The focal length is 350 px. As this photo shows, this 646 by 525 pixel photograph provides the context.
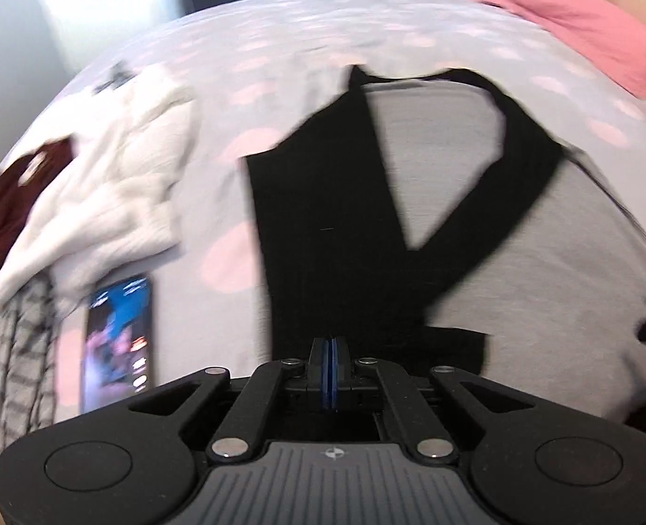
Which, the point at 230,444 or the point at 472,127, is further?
the point at 472,127

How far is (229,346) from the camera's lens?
0.232 metres

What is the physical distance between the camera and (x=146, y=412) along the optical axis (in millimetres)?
75

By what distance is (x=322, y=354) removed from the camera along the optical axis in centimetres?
12.2

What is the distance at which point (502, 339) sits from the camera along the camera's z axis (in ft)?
0.688

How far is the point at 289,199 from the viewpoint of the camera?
11.55 inches

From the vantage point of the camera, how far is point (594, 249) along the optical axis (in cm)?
23.6

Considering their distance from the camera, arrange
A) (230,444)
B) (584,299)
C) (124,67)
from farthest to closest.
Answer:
(124,67) > (584,299) > (230,444)

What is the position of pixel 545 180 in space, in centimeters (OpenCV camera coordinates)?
(21.5, -7.9, 28.4)

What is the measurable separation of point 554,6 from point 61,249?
3.564ft

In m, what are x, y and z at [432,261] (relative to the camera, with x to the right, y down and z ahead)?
(0.080, -0.001, 0.248)

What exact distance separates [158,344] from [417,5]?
0.930m

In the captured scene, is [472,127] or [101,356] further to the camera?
[472,127]

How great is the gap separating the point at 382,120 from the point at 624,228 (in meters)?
0.281

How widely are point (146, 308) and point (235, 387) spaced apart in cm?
18.4

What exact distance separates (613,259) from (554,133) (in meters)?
0.183

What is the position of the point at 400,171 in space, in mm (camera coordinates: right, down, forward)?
(70, -83, 308)

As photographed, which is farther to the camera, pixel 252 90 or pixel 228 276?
pixel 252 90

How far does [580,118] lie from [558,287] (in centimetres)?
29.3

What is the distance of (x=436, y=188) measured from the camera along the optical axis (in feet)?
0.957

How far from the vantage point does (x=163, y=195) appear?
326mm

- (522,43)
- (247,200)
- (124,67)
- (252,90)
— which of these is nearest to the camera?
(247,200)

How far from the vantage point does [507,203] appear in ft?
0.895
